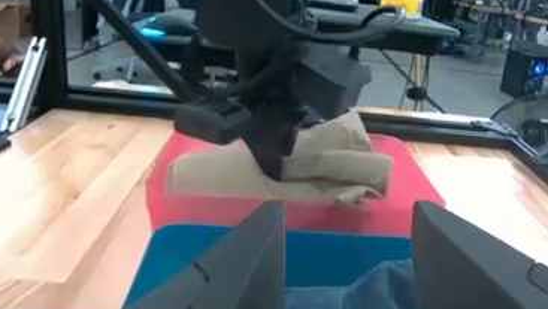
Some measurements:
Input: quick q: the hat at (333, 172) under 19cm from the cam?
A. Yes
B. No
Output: B.
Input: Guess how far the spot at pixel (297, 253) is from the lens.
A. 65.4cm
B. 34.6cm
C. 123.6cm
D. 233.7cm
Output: B.
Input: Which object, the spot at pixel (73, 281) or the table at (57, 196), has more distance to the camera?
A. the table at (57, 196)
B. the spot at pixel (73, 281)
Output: A.
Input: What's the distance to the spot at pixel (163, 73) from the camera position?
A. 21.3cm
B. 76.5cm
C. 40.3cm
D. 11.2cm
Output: B.
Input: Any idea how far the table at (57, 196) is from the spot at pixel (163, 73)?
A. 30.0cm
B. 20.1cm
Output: A.
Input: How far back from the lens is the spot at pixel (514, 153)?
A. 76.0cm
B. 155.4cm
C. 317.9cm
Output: A.
